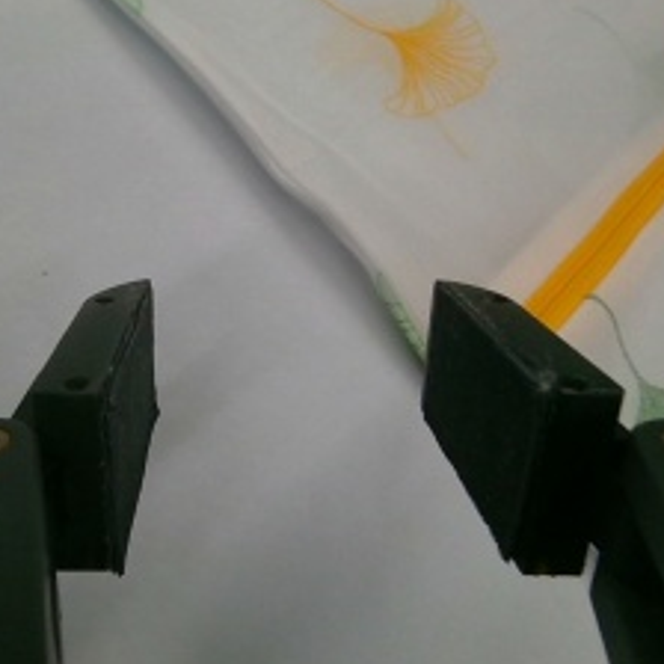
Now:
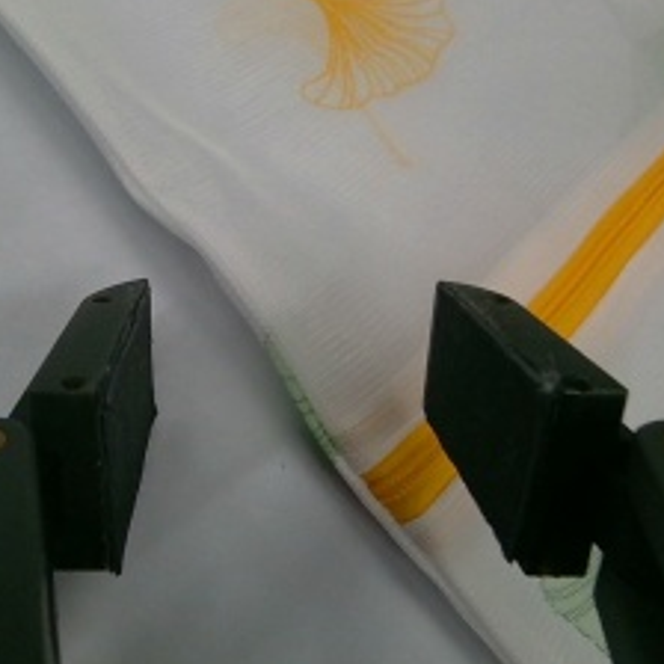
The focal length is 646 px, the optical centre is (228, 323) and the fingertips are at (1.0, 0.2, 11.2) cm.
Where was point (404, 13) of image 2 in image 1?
[457, 46]
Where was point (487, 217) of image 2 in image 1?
[529, 198]
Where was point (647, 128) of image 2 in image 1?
[649, 131]
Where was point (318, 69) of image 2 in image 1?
[395, 88]
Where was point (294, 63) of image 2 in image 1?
[378, 83]
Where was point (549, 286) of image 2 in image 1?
[576, 250]
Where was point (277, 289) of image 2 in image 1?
[387, 248]
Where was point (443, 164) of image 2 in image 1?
[493, 158]
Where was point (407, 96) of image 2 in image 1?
[464, 107]
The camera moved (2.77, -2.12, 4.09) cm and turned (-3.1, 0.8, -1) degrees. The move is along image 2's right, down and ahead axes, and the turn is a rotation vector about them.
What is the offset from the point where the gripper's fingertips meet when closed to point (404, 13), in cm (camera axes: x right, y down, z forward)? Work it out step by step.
Match in image 1: (457, 46)
Lens distortion: small
Corrected for the turn = (457, 46) rotated by (3.1, -0.8, 1) degrees = (458, 9)
Shift in x = 458 - 404 = 54 px
Pixels from centre = 458 - 228 = 230 px
Depth = (focal length * move right - pixels from centre * move ahead) / shift = (646 * 2.77 - 230 * 4.09) / 54 = (1789.42 - 940.7) / 54 = 848.72 / 54 = 15.7 cm
Right of the camera = (x - centre x) * depth / focal length = (404 - 228) * 15.7 / 646 = 4.3 cm
Down from the camera = (y - centre y) * depth / focal length = (13 - 323) * 15.7 / 646 = -7.5 cm
Offset = (right, down, depth) - fingertips = (4.3, -7.5, 15.7) - (1.0, 0.2, 11.2) = (3.3, -7.7, 4.5) cm
Between the fingers? no
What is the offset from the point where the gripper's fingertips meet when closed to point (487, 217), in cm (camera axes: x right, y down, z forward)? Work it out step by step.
Match in image 1: (529, 198)
Lens distortion: small
Corrected for the turn = (529, 198) rotated by (3.1, -0.8, 1) degrees = (524, 168)
Shift in y = 168 - 217 = -49 px
Pixels from centre = 168 - 323 = -155 px
Depth = (focal length * move down - pixels from centre * move ahead) / shift = (646 * (-2.12) - (-155) * 4.09) / (-49) = (-1369.52 - (-633.95)) / (-49) = -735.57 / (-49) = 15.0 cm
Right of the camera = (x - centre x) * depth / focal length = (487 - 228) * 15.0 / 646 = 6.0 cm
Down from the camera = (y - centre y) * depth / focal length = (217 - 323) * 15.0 / 646 = -2.5 cm
Offset = (right, down, depth) - fingertips = (6.0, -2.5, 15.0) - (1.0, 0.2, 11.2) = (5.0, -2.7, 3.8) cm
Between the fingers? no
